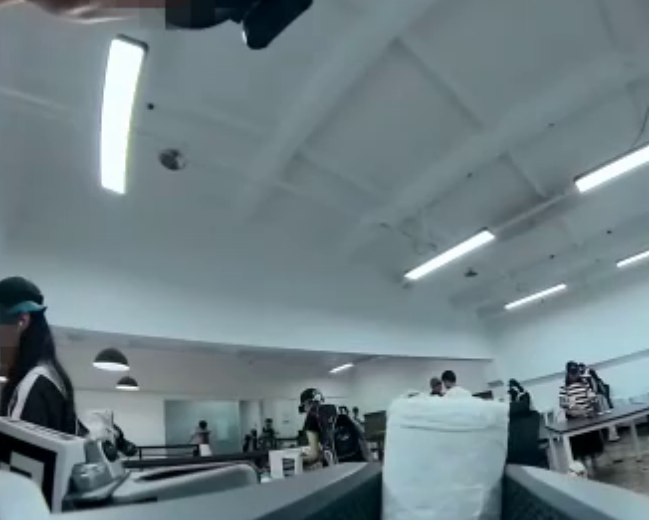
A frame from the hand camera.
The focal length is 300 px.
What's the range from the camera to point [580, 297]?
(A) 14 feet
(B) 7 feet
Answer: A
Give me the range from the camera to point [417, 281].
(A) 2 feet
(B) 17 feet
(C) 4 feet
(D) 8 feet
Answer: B
In this picture, how far from the camera is point [301, 277]?
(A) 9 feet
(B) 14 feet
Answer: B
point [387, 303] vs point [444, 94], which is further away
(A) point [444, 94]
(B) point [387, 303]
Answer: B
Tell me if point [484, 210] is farther away than point [602, 120].
(A) No
(B) Yes
Answer: B
Between point [444, 94] and point [484, 210], what's the distance? (Unit: feet)
Answer: 5 feet
